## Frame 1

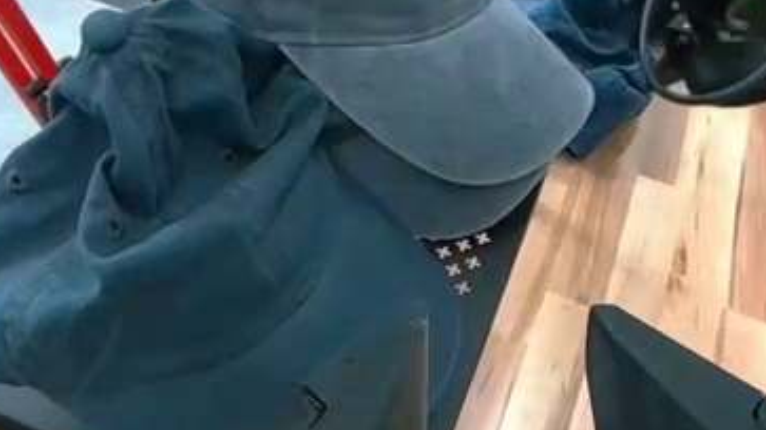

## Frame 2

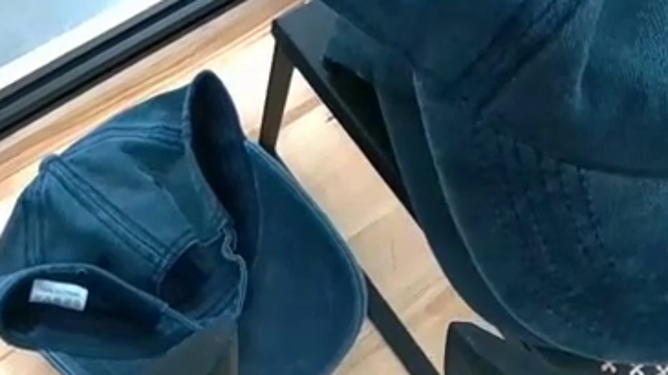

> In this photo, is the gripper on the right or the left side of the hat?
right
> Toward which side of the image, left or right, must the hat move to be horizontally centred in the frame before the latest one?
right
